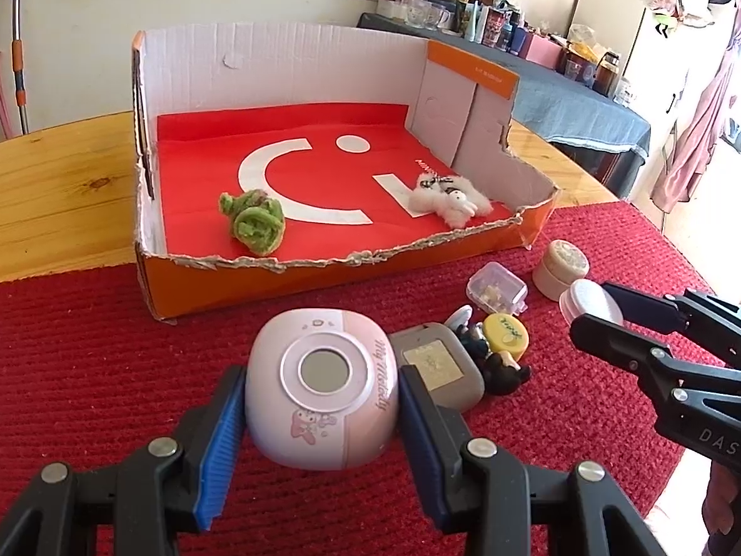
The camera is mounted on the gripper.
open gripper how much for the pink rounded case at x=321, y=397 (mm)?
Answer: 42 mm
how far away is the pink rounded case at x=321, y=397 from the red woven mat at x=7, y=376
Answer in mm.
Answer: Roughly 166 mm in a straight line.
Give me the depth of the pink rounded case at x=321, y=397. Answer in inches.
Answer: About 4 in from the camera.
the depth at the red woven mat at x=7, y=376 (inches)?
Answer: 6 in.
